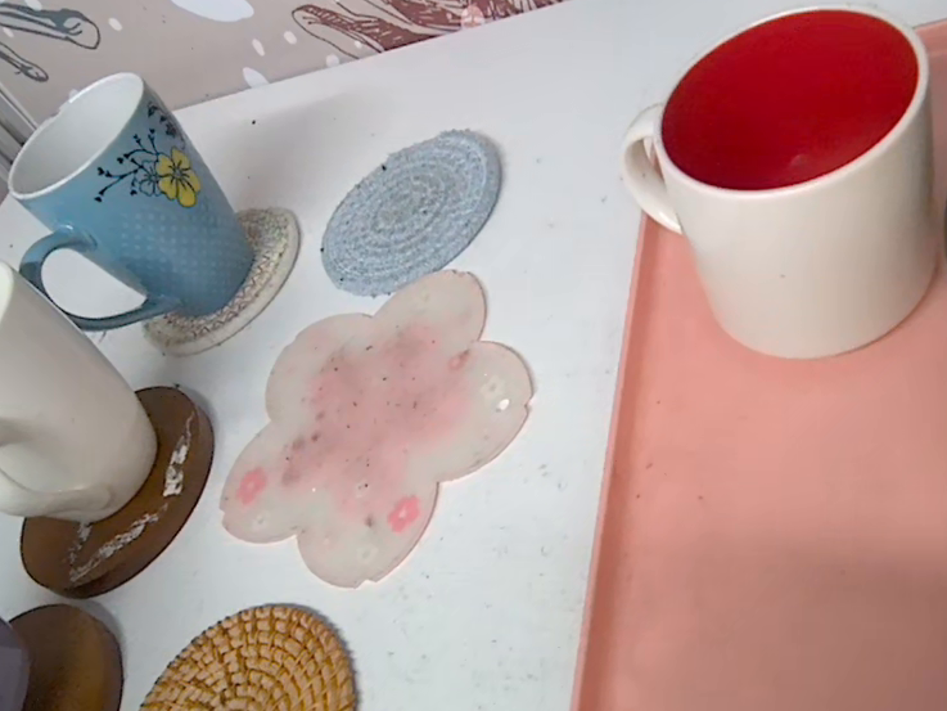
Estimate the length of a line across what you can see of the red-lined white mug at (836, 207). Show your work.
Actual size: about 10.8 cm
Endpoints: (723, 40), (908, 312)
Apparent size = sqrt((908 - 723)^2 + (312 - 40)^2) = 329 px
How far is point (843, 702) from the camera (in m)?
0.249
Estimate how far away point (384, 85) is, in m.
0.557
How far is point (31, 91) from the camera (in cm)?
74.9
